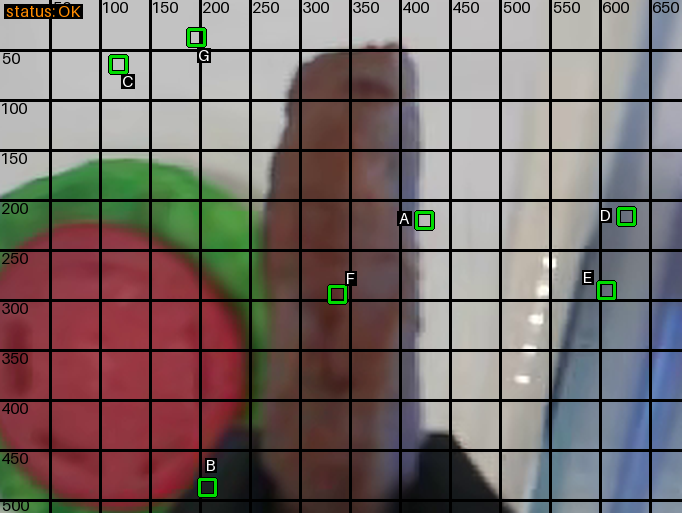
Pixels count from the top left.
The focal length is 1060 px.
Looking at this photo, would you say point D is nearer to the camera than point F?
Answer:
no
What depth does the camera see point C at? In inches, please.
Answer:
Approximately 12.9 inches.
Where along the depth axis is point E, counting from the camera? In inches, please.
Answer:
The depth is 11.6 inches.
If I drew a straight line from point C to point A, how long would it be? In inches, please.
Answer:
Just about 4.2 inches.
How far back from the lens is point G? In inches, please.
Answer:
Roughly 12.7 inches from the viewpoint.
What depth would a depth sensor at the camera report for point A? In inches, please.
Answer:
Around 12.1 inches.
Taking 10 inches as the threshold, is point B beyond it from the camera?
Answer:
no
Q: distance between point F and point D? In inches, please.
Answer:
Best guess: 8.4 inches.
